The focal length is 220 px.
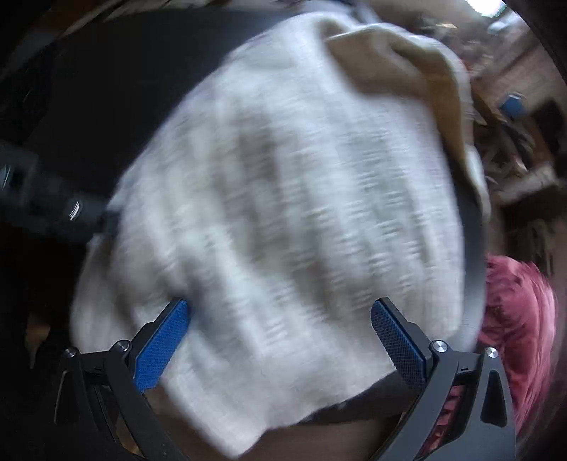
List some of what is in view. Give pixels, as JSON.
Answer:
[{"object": "sweater", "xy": [283, 212]}, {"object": "dark red garment", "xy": [514, 319]}]

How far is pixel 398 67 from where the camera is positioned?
139 mm

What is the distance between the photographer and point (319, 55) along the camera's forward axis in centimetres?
14.2

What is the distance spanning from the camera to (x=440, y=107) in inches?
5.64

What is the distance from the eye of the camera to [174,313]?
0.094 meters

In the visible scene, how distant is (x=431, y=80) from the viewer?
13.5 cm

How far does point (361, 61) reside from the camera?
141 mm
